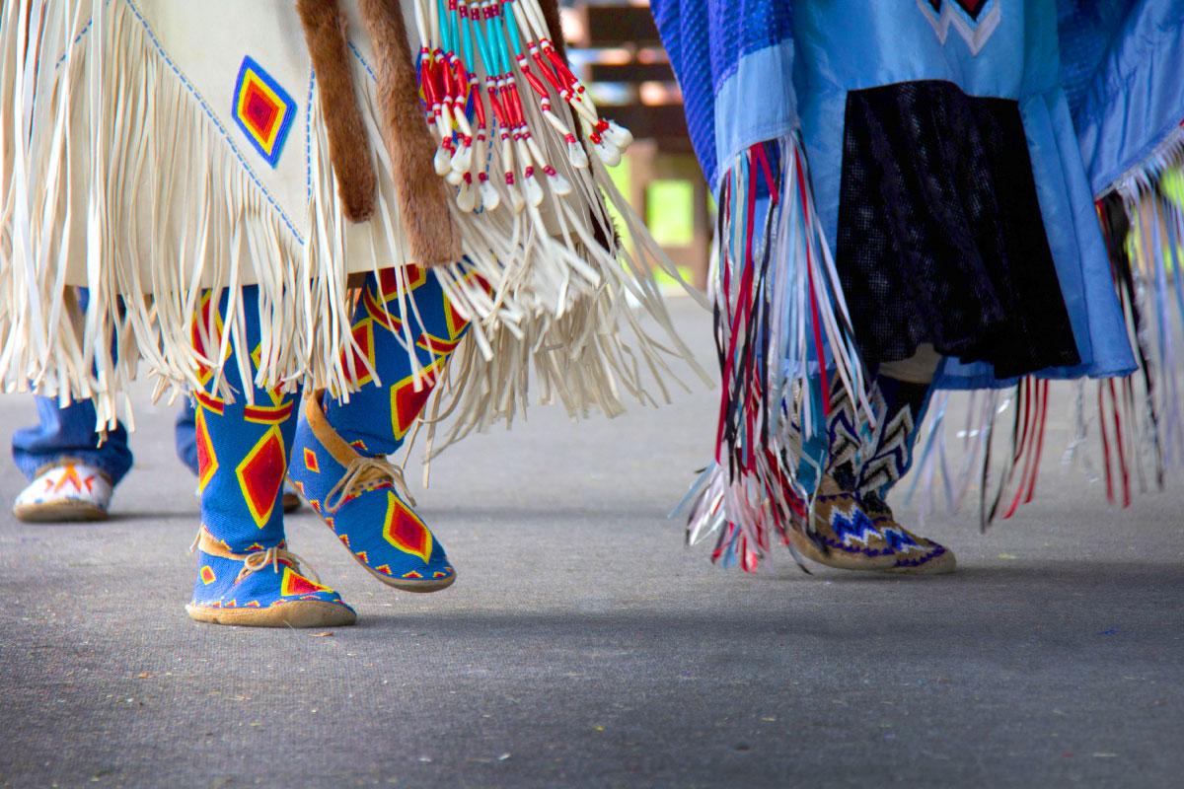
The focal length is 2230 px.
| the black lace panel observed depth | 3.09 m |
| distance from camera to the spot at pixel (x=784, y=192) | 3.07 m |
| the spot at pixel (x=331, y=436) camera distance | 3.22 m |
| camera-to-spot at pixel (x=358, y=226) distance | 2.97 m |
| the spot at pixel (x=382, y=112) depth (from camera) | 2.93 m |
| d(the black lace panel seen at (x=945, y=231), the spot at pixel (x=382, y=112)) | 0.79 m |
